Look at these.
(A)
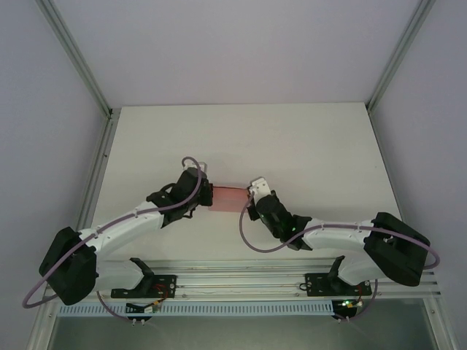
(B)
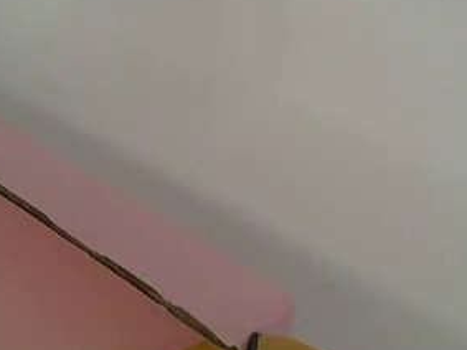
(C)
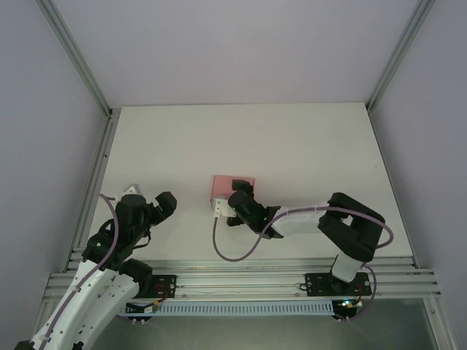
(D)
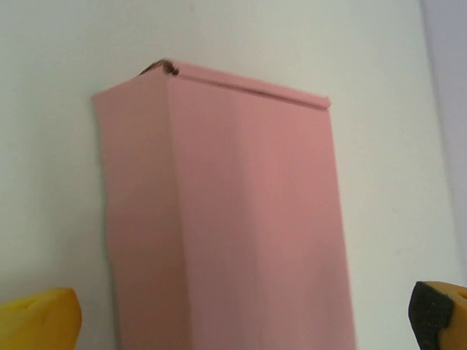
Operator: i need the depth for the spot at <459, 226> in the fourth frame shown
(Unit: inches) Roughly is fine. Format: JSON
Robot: {"estimate_in": 19}
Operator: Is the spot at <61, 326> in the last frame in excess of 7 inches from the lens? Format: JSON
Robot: {"estimate": false}
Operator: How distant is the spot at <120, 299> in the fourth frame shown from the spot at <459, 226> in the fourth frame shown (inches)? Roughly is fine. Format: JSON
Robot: {"estimate_in": 20}
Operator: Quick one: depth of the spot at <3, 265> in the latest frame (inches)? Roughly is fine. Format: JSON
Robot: {"estimate_in": 4}
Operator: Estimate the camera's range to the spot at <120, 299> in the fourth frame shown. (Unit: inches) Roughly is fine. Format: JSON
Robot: {"estimate_in": 4}
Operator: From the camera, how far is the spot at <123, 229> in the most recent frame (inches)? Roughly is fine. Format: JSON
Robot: {"estimate_in": 4}
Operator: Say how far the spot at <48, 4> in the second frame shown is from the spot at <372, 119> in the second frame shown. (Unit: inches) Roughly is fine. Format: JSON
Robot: {"estimate_in": 6}
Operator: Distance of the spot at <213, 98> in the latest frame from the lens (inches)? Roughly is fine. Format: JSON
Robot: {"estimate_in": 4}
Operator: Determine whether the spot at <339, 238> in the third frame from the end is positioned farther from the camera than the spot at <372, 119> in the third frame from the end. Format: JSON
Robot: {"estimate": false}
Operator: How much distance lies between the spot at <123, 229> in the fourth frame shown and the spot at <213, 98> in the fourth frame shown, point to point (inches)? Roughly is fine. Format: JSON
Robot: {"estimate_in": 2}
